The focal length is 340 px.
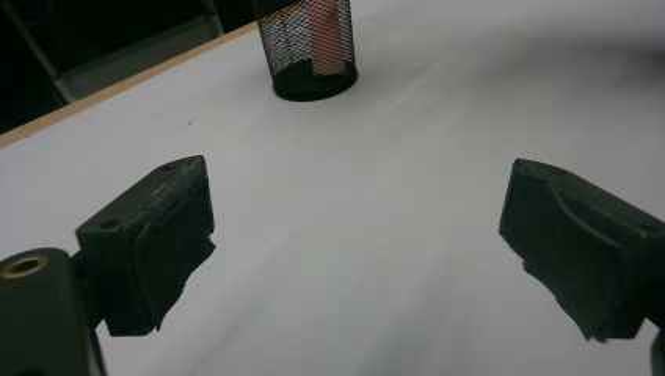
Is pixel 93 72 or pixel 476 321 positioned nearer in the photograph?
pixel 476 321

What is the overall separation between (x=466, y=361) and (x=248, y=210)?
0.469 feet

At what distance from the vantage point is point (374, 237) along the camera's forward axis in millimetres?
184

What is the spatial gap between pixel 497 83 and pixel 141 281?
30.0 cm

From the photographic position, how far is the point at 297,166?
23.8cm

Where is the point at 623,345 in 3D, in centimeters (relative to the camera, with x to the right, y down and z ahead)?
(11.1, 6.0, 12.9)

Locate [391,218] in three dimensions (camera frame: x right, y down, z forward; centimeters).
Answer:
(3.3, 1.7, 19.2)

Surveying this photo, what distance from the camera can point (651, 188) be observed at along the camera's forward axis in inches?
7.18

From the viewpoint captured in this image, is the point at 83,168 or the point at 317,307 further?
the point at 83,168

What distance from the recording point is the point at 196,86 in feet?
1.210

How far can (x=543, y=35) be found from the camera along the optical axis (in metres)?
0.342

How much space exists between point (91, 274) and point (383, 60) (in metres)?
0.336

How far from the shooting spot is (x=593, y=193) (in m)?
0.074

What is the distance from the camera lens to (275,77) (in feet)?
1.027

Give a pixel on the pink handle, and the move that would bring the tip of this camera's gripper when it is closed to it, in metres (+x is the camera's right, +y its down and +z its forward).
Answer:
(328,38), offset (-0.013, -0.130, 0.177)

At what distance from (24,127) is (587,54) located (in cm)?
58.7

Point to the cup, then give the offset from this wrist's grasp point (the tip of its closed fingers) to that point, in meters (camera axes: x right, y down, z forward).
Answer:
[294,47], offset (-0.042, -0.121, 0.176)

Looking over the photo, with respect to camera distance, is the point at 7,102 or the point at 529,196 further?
the point at 7,102

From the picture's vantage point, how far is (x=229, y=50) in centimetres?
44.1
